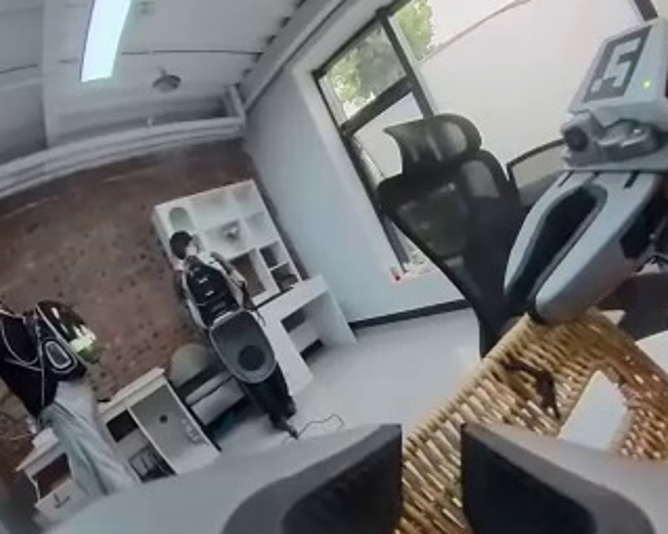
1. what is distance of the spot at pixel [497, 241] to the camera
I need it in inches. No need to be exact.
32 in
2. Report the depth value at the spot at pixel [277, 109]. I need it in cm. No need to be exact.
308 cm
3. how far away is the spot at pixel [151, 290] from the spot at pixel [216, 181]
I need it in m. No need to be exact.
1.29 m
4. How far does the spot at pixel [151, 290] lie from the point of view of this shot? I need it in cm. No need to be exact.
279 cm
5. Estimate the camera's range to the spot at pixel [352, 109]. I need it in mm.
2877 mm
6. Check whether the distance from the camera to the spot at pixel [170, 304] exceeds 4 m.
No
